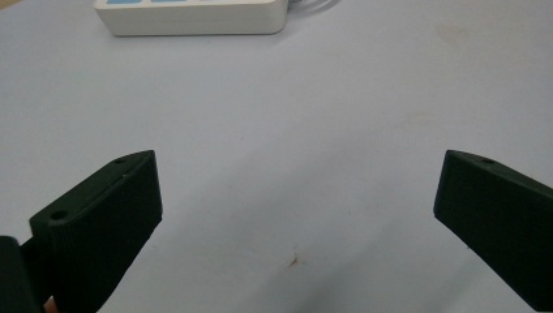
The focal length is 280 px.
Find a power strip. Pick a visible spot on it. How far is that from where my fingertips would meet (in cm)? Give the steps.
Where the fingertips would meet: pixel (302, 161), depth ≈ 11.2 cm
Power strip: pixel (188, 16), depth ≈ 23.1 cm
Ahead = object depth − fingertip depth = 23.1 − 11.2 = 11.9 cm
Right of the fingertips ≈ -8.2 cm
Down from the fingertips ≈ -11.7 cm
Straight-line distance = √(ahead² + right² + down²) = √(11.9² + (-8.2)² + (-11.7)²) = 18.6 cm
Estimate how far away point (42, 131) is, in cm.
21.3
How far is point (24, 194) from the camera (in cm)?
18.4
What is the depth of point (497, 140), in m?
0.164
